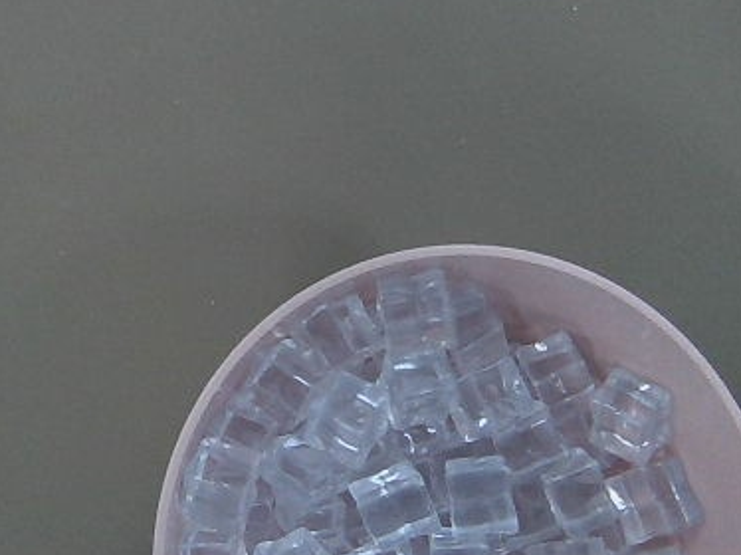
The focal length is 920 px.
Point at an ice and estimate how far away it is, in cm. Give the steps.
Location: (631, 431)
Edge pixels: (614, 453), (648, 381)
Size in pixels = sqrt((648 - 614)^2 + (453 - 381)^2) = 80 px
True size: about 2.9 cm
Distance = focal length * true size / size in pixels = 920 * 2.9 / 80 = 33.4 cm
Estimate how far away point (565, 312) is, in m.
0.32
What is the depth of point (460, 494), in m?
0.32
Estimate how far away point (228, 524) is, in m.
0.30
